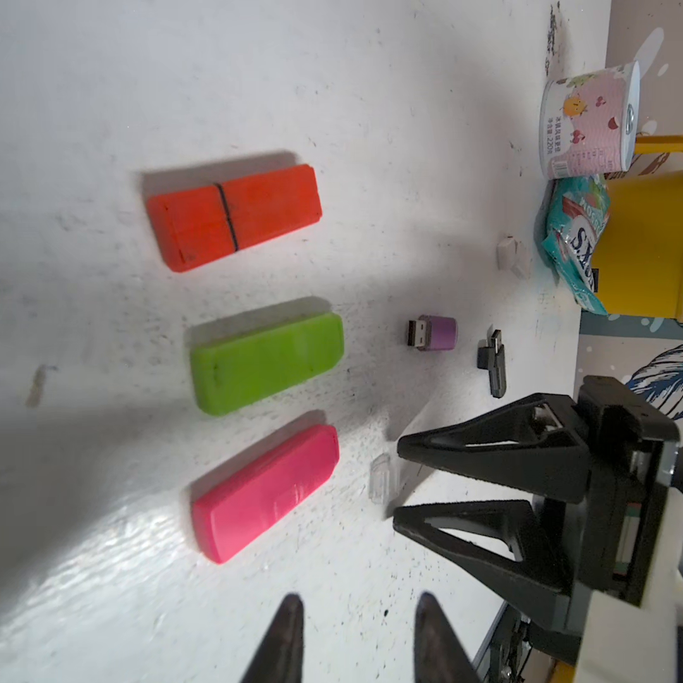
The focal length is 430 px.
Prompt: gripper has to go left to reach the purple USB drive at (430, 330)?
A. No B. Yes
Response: A

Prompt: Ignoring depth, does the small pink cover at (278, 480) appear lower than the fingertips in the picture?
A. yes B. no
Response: B

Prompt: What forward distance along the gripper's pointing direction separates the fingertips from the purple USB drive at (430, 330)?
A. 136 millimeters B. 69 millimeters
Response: A

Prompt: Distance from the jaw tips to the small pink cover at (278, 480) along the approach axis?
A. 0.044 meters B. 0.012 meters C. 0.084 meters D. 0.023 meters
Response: A

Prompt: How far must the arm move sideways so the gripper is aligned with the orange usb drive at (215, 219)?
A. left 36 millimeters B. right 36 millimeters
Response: A

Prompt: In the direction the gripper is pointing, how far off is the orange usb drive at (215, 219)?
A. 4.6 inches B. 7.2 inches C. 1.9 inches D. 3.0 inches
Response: C

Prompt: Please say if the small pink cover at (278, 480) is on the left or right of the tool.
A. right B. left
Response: B

